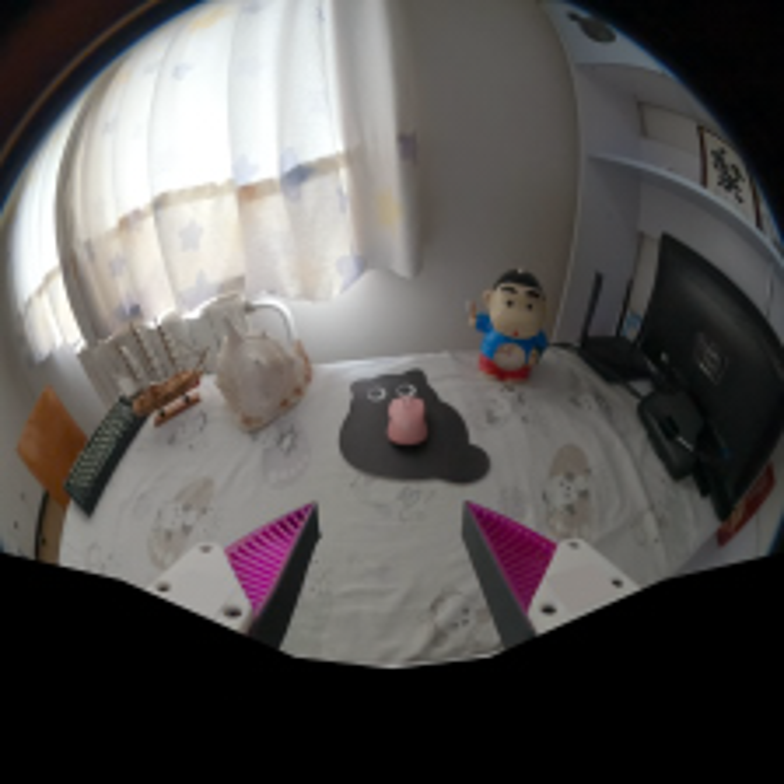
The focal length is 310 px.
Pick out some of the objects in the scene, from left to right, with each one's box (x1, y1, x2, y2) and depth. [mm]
- black mouse pad: [340, 368, 490, 483], 483 mm
- pink computer mouse: [388, 396, 427, 444], 498 mm
- cartoon boy figurine: [469, 270, 550, 382], 549 mm

